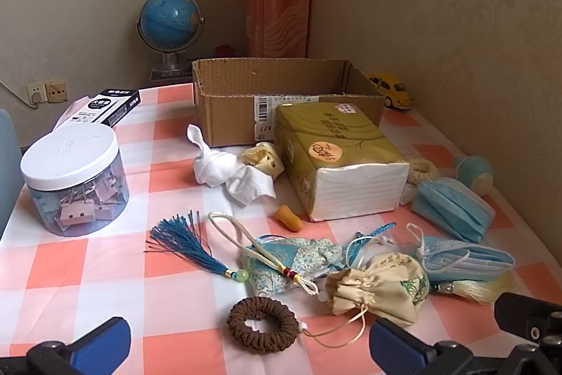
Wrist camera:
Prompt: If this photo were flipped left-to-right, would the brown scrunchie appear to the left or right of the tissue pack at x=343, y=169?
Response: right

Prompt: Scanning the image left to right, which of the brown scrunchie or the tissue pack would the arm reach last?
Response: the tissue pack

